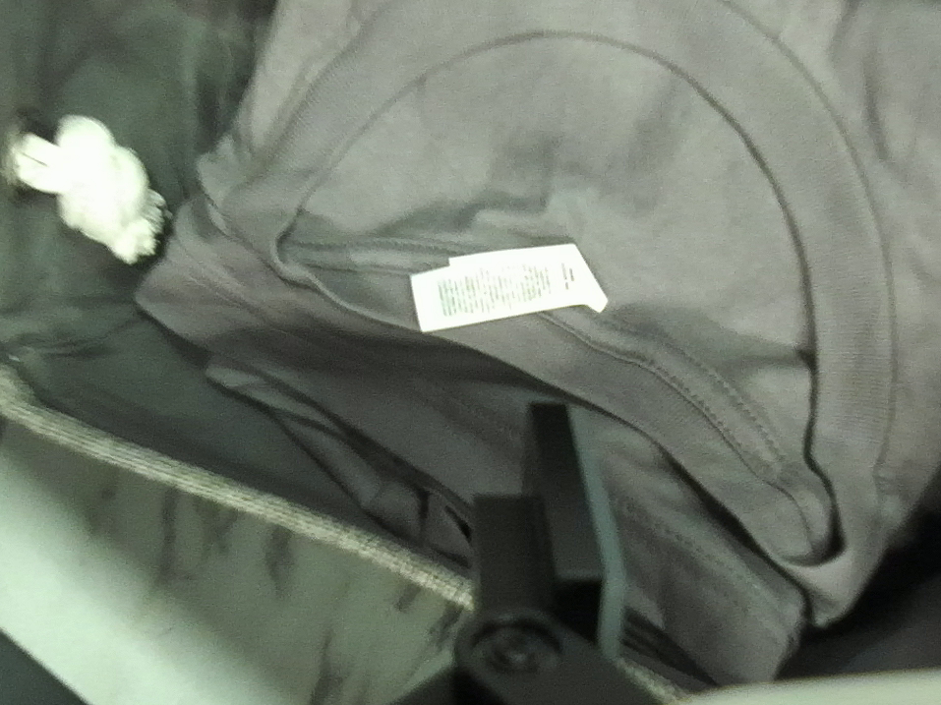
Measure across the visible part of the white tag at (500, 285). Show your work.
Physical size ≈ 4.9 cm
Endpoints: (413, 296), (592, 275)
Apparent size = sqrt((592 - 413)^2 + (296 - 275)^2) = 180 px
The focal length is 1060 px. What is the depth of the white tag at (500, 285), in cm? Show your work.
Depth = focal length * physical size / apparent size = 1060 * 4.9 / 180 = 28.9 cm
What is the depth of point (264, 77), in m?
0.297
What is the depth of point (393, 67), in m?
0.283
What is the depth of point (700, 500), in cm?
29.2
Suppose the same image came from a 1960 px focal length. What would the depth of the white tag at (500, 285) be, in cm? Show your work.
Depth = focal length * physical size / apparent size = 1960 * 4.9 / 180 = 53.4 cm
